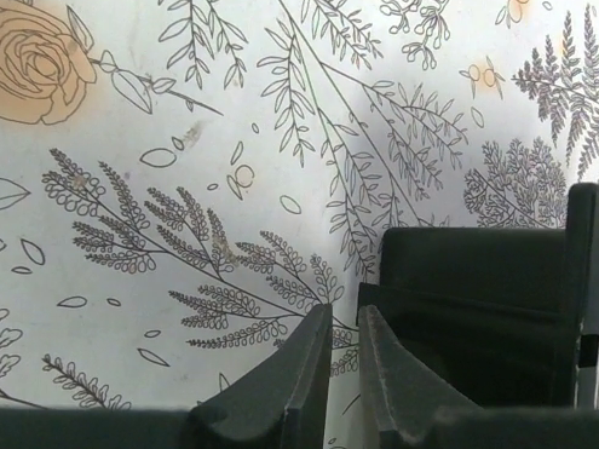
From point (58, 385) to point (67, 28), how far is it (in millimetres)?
82

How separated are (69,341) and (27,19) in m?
0.072

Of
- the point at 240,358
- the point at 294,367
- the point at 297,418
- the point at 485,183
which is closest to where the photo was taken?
the point at 297,418

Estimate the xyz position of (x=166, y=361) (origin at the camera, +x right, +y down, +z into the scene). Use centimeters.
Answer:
(-3.4, 3.5, 13.7)

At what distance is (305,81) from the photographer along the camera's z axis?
157mm

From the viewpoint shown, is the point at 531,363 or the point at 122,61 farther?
the point at 122,61

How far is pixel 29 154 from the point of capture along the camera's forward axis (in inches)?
4.80

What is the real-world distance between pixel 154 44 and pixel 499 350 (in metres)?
0.113

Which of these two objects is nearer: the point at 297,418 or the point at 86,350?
the point at 297,418

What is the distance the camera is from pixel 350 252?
6.56 inches

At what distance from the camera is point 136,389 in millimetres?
133

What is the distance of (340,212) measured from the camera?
0.164 metres

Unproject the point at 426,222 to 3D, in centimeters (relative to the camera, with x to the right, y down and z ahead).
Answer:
(4.6, -0.1, 18.3)

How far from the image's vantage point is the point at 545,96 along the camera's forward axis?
21.9 cm

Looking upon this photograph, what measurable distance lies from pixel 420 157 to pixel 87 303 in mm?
115

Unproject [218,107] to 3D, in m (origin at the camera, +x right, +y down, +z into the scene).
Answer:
(-0.021, -0.031, 0.144)

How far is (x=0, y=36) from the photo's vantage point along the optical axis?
11.9 cm

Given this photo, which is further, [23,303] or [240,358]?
[240,358]

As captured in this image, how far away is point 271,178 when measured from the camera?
0.499 feet

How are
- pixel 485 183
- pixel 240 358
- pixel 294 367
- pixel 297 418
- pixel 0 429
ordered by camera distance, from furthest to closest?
pixel 485 183
pixel 240 358
pixel 294 367
pixel 297 418
pixel 0 429

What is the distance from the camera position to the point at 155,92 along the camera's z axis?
13.6 centimetres

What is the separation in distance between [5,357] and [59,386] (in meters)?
0.013
